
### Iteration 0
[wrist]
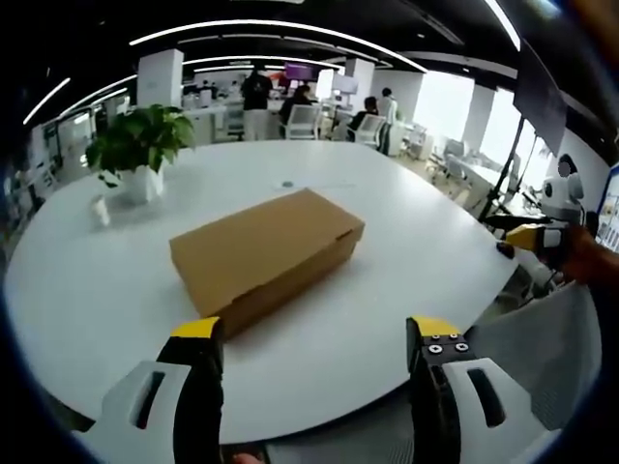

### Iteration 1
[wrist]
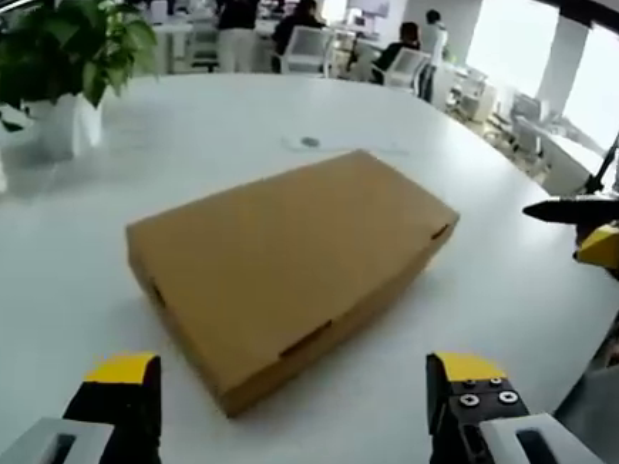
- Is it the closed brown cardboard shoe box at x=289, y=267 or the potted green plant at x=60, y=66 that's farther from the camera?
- The potted green plant
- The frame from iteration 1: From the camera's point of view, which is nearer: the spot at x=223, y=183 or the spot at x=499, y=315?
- The spot at x=499, y=315
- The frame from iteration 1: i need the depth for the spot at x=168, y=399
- About 0.20 m
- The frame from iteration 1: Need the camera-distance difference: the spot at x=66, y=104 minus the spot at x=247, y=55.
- About -2.15 m
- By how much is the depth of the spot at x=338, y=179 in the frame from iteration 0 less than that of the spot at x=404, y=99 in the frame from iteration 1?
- 0.33 m
